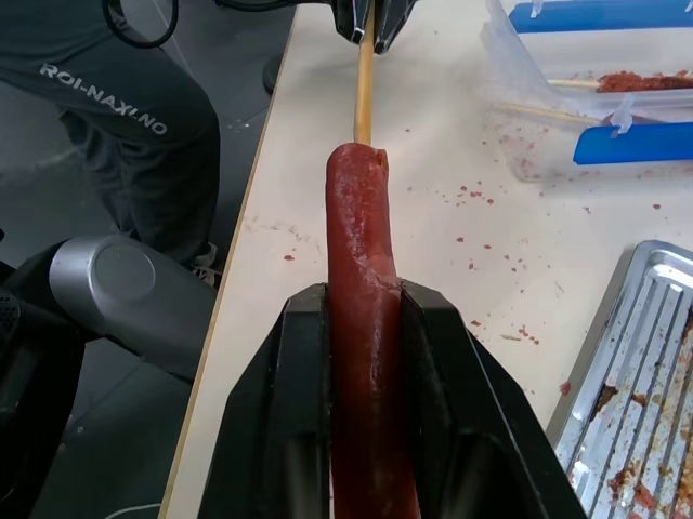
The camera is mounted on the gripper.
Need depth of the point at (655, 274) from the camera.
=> Roughly 0.220 metres from the viewpoint.
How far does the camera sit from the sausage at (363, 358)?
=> 0.079 metres, roughly.
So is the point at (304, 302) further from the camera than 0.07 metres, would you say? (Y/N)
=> Y
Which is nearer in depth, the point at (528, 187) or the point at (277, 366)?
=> The point at (277, 366) is closer.
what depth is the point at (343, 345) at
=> Roughly 0.082 metres.
